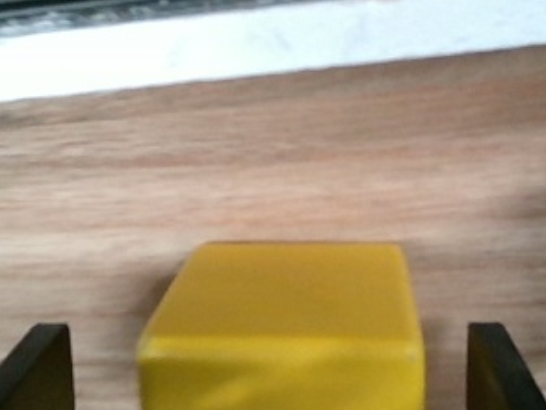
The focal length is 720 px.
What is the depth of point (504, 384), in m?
0.12
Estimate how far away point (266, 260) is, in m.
0.16
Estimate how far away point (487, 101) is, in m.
0.16
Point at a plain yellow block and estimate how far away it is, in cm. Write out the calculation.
Pixel: (281, 394)
Opposite edges: (140, 392), (426, 392)
Size in the image = 426 − 140 = 286 px
Real size ≈ 5.0 cm
Distance from the camera = focal length × real size ÷ size in the image = 720 × 5.0 ÷ 286 = 12.6 cm
